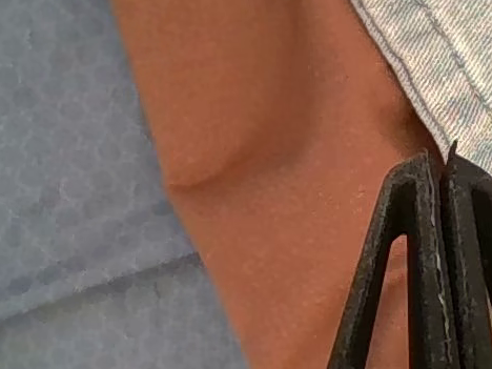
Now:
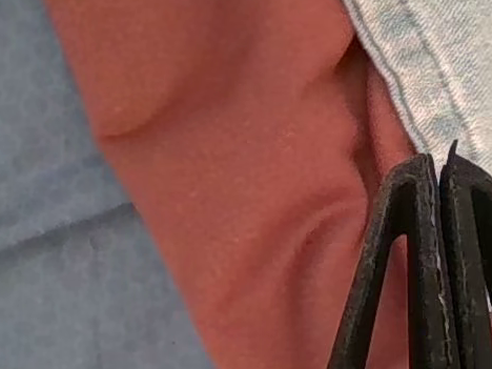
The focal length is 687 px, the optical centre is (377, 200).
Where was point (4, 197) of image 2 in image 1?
[73, 241]
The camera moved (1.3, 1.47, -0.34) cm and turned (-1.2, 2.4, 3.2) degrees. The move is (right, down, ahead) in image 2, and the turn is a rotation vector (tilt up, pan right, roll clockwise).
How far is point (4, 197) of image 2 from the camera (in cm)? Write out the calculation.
Match in image 1: (73, 241)
Lens distortion: small
With the camera's turn undone = (73, 241) rotated by (1.2, -2.4, -3.2) degrees = (41, 245)
Parallax in y = 245 - 197 = 48 px
Pixels from centre = 245 - 200 = 45 px
Depth = (focal length * move down - pixels from centre * move ahead) / parallax = (687 * 1.47 - 45 * (-0.34)) / 48 = (1009.89 - (-15.3)) / 48 = 1025.19 / 48 = 21.4 cm
